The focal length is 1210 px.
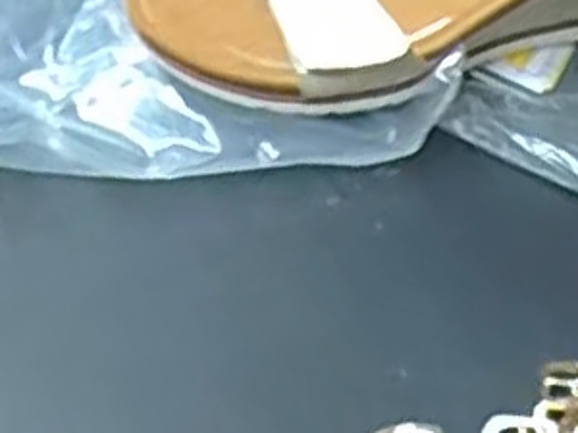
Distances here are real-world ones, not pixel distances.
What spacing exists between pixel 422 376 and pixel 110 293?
11.5cm

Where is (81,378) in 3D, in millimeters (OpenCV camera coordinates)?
(-69, 54, 414)

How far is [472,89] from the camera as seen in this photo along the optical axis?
0.488 metres

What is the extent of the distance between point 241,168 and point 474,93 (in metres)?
0.101

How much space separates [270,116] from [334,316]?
0.091 m

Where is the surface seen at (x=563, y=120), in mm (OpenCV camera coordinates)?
(110, -38, 475)

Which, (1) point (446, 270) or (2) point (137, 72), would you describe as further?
(2) point (137, 72)

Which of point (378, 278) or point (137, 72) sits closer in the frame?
point (378, 278)

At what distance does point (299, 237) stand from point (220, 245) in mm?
29

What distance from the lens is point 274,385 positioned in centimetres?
41.3

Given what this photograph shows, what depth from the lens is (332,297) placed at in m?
0.435

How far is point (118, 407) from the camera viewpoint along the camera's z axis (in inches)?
16.00

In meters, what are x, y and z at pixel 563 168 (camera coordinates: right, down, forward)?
(0.103, -0.018, 0.449)

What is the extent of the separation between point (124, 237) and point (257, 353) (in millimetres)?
69

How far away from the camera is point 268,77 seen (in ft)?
1.541

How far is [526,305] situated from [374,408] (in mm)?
69

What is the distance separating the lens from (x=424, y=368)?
0.412 m

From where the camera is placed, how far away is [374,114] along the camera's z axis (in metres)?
0.483

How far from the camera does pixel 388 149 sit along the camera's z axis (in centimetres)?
47.4

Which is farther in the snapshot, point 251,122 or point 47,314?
point 251,122

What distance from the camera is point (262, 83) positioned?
472 millimetres
